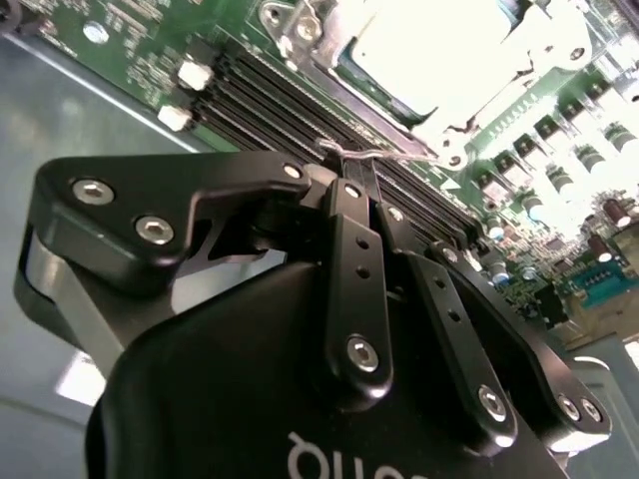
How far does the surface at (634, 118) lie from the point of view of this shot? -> 15.6 centimetres.
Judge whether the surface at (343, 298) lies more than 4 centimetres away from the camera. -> Yes
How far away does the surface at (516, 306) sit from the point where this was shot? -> Maybe 23.5 centimetres.
